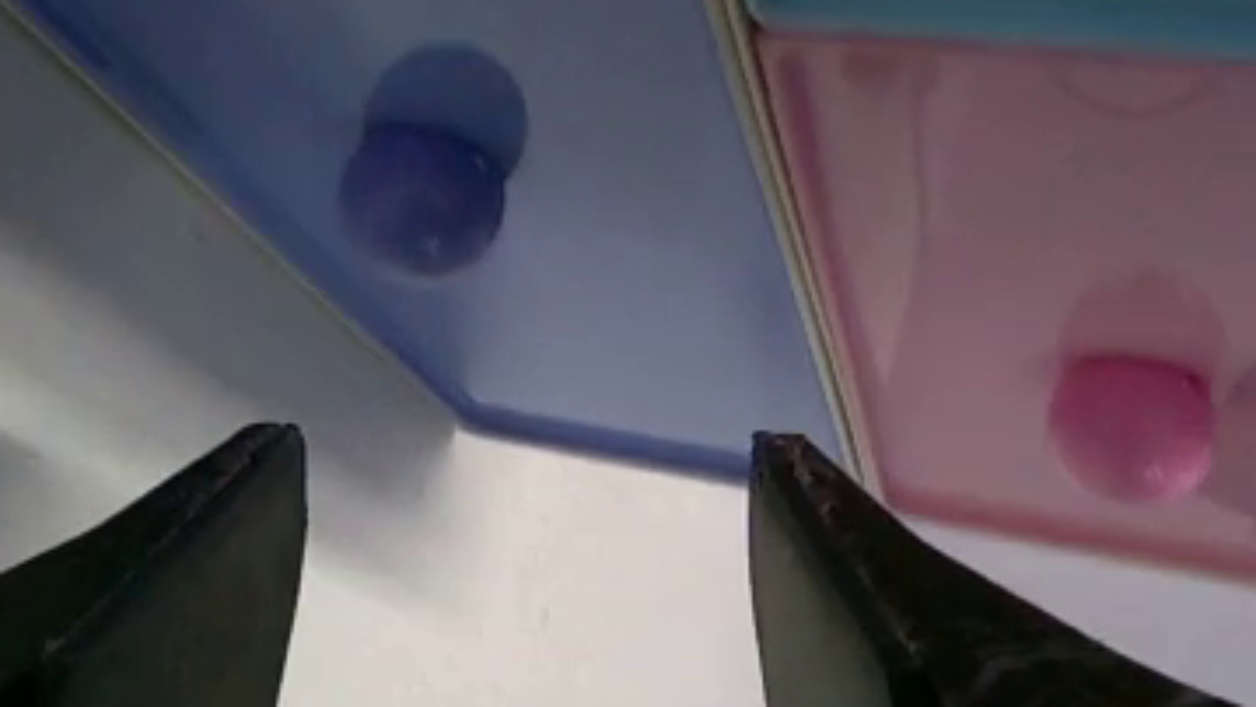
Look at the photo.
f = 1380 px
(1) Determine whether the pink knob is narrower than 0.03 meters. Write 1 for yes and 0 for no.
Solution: 1
